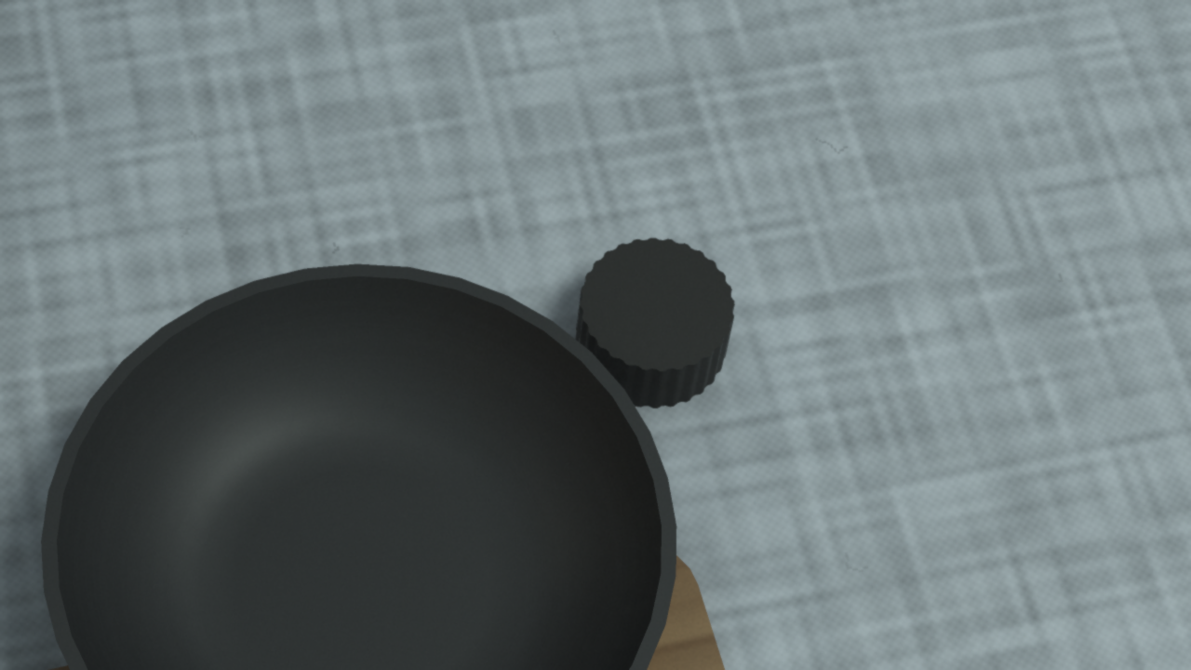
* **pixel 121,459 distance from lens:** 55 centimetres.
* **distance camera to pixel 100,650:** 52 centimetres.
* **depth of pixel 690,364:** 57 centimetres.
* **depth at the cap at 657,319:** 58 centimetres.
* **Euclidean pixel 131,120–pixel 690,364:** 14 centimetres.
